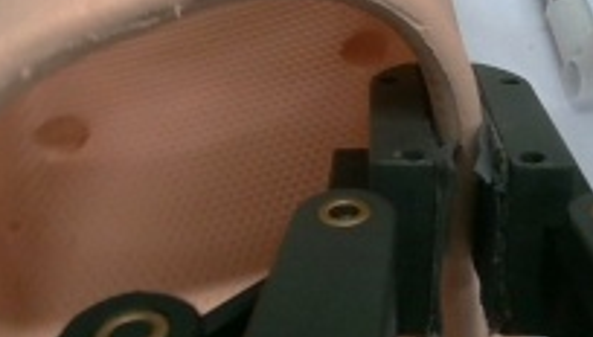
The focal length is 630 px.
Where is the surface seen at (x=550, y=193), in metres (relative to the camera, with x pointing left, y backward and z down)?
(-0.033, -0.077, 0.003)

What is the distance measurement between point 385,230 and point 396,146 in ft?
0.05

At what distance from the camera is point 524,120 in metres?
0.09

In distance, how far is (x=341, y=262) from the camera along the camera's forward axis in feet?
0.22

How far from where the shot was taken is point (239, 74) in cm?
13.9

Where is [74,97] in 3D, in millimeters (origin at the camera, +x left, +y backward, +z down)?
(43, -133, -14)

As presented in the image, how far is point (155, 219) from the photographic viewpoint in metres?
0.13

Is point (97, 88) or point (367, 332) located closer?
point (367, 332)

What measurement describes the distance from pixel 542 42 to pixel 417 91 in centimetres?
7.7

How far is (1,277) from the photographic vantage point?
117 millimetres

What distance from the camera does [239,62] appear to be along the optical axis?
0.458 feet

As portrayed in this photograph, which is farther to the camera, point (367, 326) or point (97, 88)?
point (97, 88)

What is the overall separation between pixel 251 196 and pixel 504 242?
0.209ft

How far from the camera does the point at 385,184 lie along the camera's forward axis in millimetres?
81

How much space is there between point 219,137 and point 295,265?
7.2 centimetres

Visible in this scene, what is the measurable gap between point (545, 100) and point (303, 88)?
0.06m

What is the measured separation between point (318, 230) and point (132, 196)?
7.0 centimetres

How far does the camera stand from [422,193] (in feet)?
0.26

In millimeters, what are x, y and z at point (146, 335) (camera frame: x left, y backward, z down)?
(14, -66, 16)

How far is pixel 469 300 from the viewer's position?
9.8 centimetres
